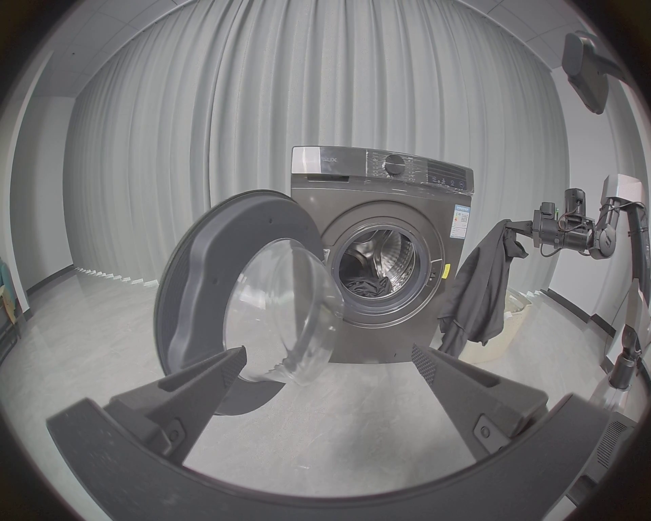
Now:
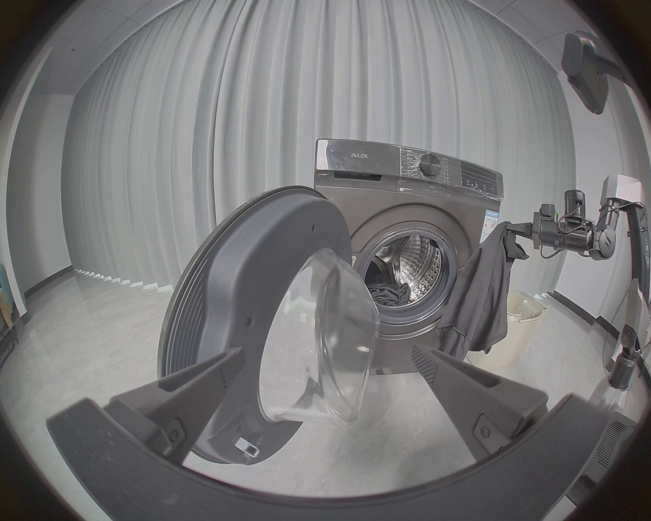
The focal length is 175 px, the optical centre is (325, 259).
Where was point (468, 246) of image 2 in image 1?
[438, 239]
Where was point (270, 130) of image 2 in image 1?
[260, 135]
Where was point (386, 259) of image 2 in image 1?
[367, 255]
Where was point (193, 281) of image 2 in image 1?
[181, 253]
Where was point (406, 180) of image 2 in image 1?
[371, 180]
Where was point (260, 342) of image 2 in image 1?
[224, 300]
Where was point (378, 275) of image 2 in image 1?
[362, 270]
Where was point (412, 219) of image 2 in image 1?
[380, 215]
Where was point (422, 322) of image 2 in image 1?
[397, 312]
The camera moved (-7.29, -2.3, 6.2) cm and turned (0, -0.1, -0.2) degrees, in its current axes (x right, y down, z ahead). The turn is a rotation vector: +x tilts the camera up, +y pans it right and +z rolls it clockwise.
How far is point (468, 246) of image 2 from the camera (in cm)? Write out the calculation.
Match in image 1: (438, 239)
Lens distortion: too large to triangulate
Depth ≈ 46.2 cm
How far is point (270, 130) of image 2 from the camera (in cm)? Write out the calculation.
Match in image 1: (260, 135)
Lens distortion: too large to triangulate
Depth ≈ 79.8 cm
